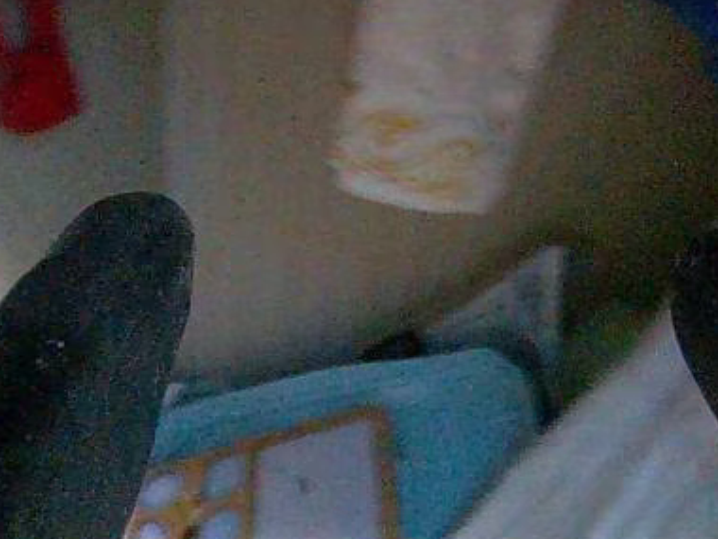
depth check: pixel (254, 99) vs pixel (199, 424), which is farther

Pixel (199, 424).

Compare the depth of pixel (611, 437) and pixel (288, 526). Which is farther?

Pixel (288, 526).

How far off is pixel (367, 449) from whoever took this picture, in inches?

22.9 inches.

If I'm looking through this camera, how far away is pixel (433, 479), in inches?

21.7 inches.

